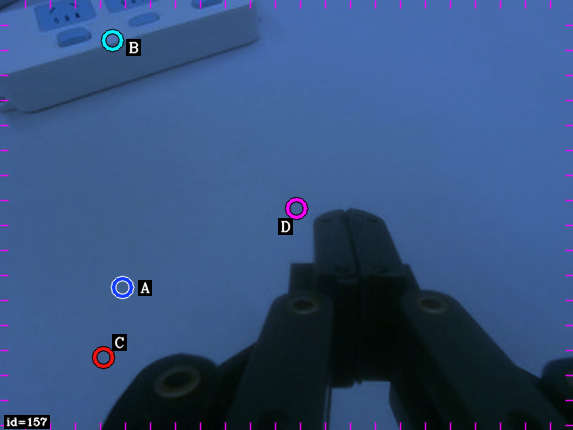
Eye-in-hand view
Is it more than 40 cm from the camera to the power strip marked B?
no
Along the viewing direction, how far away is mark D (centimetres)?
Around 20.0 cm.
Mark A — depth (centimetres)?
Maybe 18.2 cm.
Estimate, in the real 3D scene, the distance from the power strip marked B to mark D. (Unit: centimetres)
About 15.4 cm apart.
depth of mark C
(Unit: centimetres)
Roughly 16.5 cm from the viewpoint.
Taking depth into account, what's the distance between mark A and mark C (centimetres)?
Best guess: 3.1 cm.
